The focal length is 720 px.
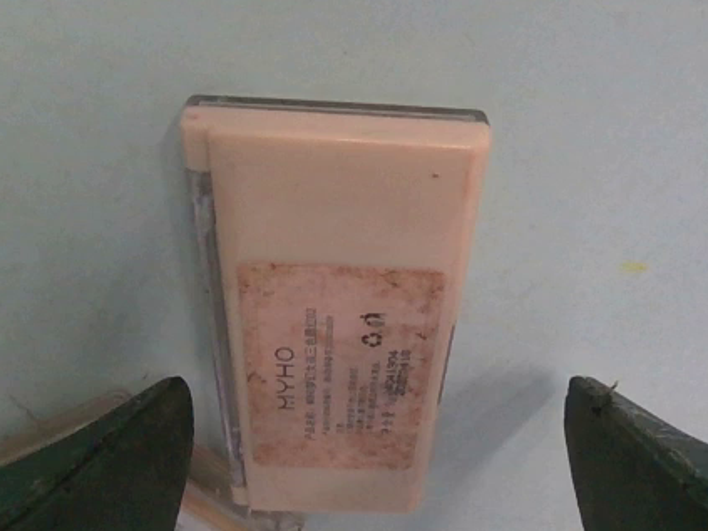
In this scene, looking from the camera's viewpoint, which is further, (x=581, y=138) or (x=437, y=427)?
(x=437, y=427)

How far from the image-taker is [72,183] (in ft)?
0.405

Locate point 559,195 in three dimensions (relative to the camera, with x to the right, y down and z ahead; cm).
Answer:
(3.5, -1.2, 12.3)

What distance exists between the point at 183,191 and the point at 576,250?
71mm

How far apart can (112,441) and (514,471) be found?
0.358 ft

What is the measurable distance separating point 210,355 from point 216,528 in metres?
0.053

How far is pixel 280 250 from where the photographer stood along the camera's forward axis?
4.68 inches

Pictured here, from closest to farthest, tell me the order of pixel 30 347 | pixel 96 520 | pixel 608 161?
pixel 96 520 → pixel 608 161 → pixel 30 347

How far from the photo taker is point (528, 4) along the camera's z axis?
102 mm

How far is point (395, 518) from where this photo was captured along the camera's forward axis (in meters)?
0.195

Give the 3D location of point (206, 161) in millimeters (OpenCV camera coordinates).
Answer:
(-22, -15, 110)

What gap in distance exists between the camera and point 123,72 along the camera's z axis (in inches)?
4.32

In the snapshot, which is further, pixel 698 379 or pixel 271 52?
pixel 698 379

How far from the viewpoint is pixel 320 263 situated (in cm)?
12.1

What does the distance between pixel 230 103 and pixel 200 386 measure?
7.0 cm

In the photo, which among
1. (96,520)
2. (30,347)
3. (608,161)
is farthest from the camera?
(30,347)

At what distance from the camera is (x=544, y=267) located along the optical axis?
13.4 centimetres

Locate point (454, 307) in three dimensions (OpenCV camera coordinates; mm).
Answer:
(18, 8, 128)

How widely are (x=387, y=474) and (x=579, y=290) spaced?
0.061 meters

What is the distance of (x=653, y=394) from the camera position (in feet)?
0.518

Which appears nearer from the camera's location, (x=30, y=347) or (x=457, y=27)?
(x=457, y=27)

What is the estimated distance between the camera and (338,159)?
10.8 centimetres
